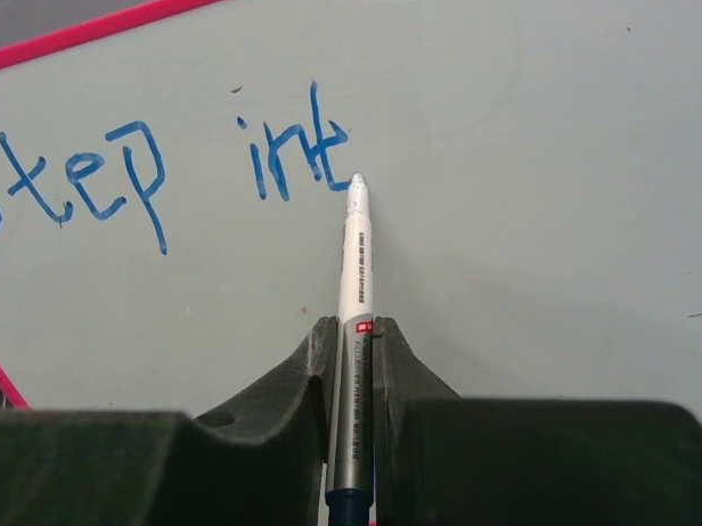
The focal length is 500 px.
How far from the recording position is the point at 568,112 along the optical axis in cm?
17.5

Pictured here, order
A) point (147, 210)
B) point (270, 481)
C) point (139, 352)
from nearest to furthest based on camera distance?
point (270, 481) → point (147, 210) → point (139, 352)

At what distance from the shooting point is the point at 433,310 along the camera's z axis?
8.30 inches

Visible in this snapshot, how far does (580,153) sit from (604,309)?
0.229 ft

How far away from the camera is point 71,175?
0.200 metres

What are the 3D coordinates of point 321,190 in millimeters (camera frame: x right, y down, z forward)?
(-11, -28, 194)

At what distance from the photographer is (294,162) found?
0.190m

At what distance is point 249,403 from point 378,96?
0.426ft

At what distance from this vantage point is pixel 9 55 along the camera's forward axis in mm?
183

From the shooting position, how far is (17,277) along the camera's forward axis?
0.219 m

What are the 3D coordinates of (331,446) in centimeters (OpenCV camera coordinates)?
(-0.4, 4.0, 10.7)

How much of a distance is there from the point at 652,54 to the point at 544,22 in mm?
40

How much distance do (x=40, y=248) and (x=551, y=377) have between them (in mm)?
230

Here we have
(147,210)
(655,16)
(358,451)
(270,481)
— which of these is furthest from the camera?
(147,210)

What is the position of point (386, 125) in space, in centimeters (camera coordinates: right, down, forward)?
(1.3, -5.0, 18.2)

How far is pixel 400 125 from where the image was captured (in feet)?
0.596

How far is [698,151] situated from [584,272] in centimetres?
6.1

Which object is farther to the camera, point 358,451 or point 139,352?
point 139,352

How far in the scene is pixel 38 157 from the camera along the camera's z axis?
0.197m

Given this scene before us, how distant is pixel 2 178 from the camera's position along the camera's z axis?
202 millimetres

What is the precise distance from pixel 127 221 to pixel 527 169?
6.30 inches

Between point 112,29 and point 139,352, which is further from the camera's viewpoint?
point 139,352

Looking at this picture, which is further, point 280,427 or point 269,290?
point 269,290
